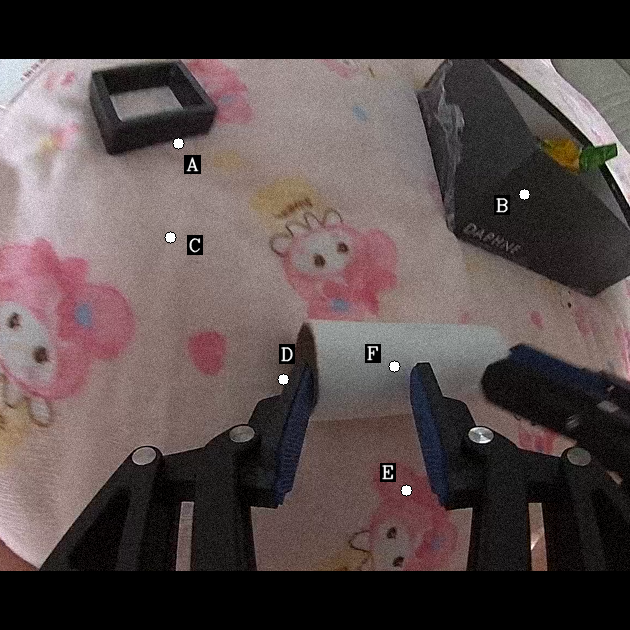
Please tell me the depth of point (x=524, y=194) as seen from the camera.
20.9 cm

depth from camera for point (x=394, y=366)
11.9 cm

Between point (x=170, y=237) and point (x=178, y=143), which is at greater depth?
Point (x=178, y=143)

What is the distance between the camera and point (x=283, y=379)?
14.4 cm

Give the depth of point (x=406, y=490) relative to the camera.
14.9 cm

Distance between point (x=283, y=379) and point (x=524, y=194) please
22.2 cm

